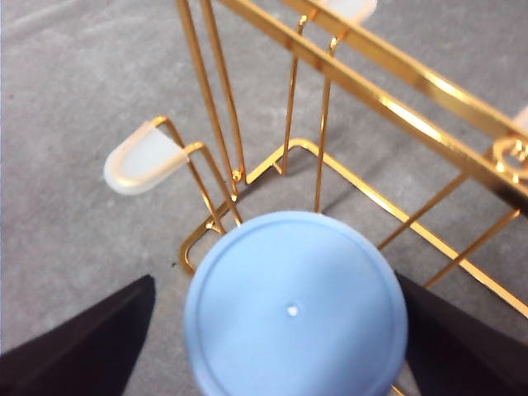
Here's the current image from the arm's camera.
### Measure the gap from the fingertips to the gold cup holder at pixel (391, 103).
A) 0.6 in
B) 1.0 in
C) 2.7 in
D) 1.6 in
C)

### Does the mid cup at pixel (295, 305) lie closer than 2 in to the tips of the claw?
A) No
B) Yes
B)

